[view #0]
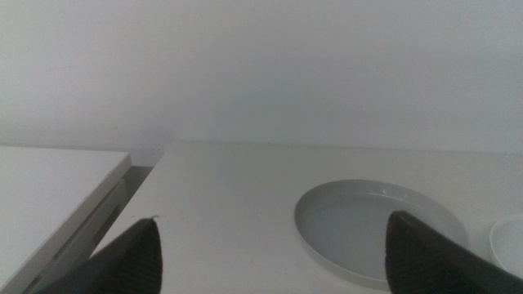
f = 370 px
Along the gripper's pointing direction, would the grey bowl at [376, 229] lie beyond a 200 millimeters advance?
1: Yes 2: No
1
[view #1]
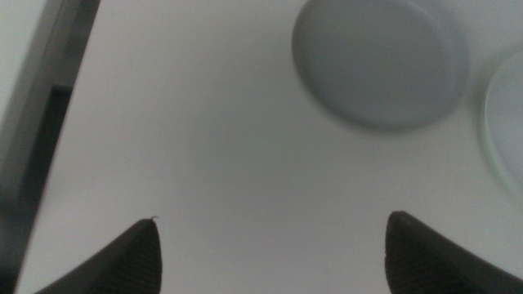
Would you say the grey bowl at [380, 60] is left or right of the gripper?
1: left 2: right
2
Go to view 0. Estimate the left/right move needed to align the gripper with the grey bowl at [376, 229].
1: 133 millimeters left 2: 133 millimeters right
2
